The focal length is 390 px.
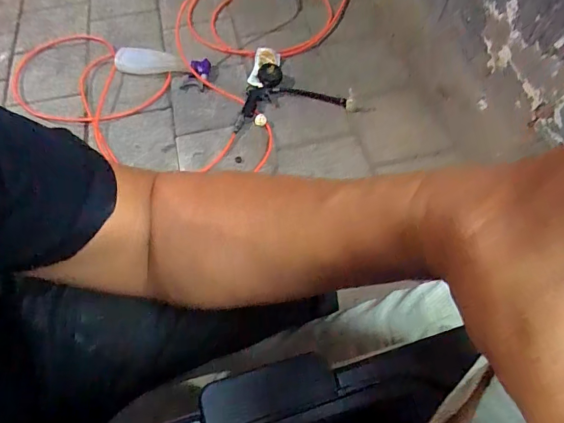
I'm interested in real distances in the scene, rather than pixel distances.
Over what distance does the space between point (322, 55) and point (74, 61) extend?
2.648 ft

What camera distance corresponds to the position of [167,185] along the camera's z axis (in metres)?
0.259

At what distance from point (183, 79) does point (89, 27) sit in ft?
2.309

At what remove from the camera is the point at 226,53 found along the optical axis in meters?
1.282

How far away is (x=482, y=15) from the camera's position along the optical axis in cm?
104.6

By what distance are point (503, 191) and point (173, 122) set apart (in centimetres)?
113.2

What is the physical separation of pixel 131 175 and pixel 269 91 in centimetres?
93.6

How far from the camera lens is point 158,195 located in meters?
0.254

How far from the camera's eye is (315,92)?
3.721ft

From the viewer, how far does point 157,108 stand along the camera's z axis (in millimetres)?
1149

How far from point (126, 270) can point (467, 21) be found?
1.226 meters

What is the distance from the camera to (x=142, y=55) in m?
1.205

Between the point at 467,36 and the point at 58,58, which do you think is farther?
the point at 58,58

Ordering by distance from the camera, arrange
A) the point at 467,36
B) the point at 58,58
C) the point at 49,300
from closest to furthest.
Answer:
the point at 49,300
the point at 467,36
the point at 58,58

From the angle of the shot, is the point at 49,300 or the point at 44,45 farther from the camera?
the point at 44,45

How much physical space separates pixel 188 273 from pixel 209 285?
0.59 inches

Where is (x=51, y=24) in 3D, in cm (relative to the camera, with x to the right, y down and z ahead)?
(-85.3, -69.3, 142.9)

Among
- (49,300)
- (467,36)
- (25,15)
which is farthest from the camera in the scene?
(25,15)

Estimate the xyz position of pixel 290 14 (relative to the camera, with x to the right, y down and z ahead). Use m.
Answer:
(0.028, -0.669, 1.315)

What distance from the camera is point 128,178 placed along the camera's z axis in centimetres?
25.8

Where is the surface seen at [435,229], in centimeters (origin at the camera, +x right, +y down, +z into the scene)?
(5.6, 0.7, 14.1)

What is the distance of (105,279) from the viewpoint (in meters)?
0.255

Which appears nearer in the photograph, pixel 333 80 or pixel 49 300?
pixel 49 300
